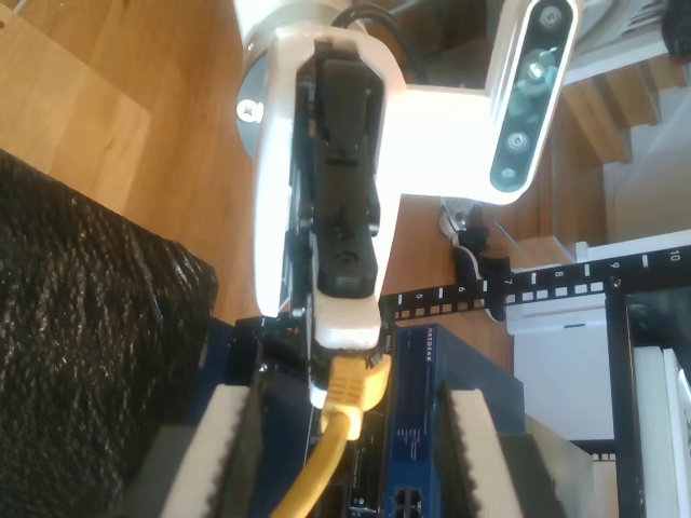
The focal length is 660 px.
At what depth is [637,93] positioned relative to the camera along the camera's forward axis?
3.944 meters

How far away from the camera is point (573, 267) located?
1.868 ft

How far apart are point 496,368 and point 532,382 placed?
3.016 m

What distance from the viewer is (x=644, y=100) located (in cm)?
401.0

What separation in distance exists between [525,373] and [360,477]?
320.1 centimetres

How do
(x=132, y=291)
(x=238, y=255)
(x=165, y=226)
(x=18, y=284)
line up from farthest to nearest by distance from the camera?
(x=238, y=255), (x=165, y=226), (x=132, y=291), (x=18, y=284)

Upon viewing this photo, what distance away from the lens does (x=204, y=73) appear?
211.1 centimetres

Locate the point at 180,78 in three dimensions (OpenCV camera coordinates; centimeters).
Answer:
(-52.7, -54.4, 201.7)

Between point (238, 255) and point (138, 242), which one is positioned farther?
point (238, 255)

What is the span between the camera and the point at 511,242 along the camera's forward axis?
343.6 cm

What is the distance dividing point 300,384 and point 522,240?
9.076ft

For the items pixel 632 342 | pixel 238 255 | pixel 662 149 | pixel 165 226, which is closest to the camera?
pixel 632 342

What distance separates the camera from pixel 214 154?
203.7cm

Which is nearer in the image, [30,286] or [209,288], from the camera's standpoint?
[30,286]

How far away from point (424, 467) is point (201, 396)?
0.282m

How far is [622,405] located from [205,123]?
5.772 feet

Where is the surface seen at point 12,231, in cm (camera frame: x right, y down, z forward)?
(-26.1, -1.9, 50.6)

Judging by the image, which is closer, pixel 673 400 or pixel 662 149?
pixel 673 400

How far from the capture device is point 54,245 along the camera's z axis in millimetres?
535

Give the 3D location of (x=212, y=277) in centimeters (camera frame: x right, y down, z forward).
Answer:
(-14.7, 2.2, 68.5)

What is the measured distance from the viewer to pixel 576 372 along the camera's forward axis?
3.465 metres

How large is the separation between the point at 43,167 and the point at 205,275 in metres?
0.189

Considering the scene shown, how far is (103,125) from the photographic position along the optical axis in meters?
0.728
